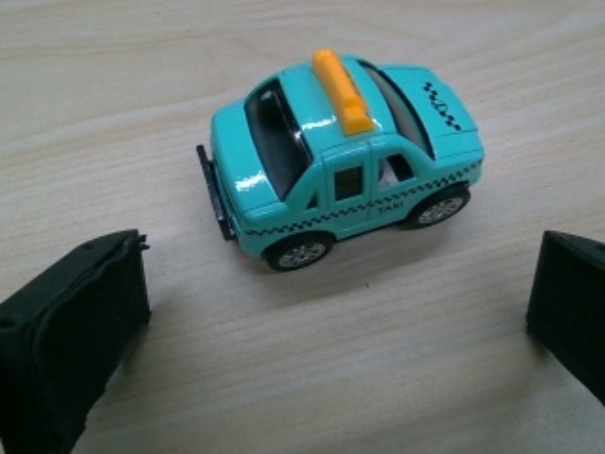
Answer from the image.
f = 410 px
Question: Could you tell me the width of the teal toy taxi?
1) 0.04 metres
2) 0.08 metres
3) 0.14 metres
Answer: 1

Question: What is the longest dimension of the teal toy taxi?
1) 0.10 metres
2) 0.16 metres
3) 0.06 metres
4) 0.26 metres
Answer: 3

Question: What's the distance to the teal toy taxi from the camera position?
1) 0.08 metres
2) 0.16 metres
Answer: 1

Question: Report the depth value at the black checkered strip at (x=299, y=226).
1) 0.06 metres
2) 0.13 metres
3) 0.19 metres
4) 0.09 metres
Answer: 4

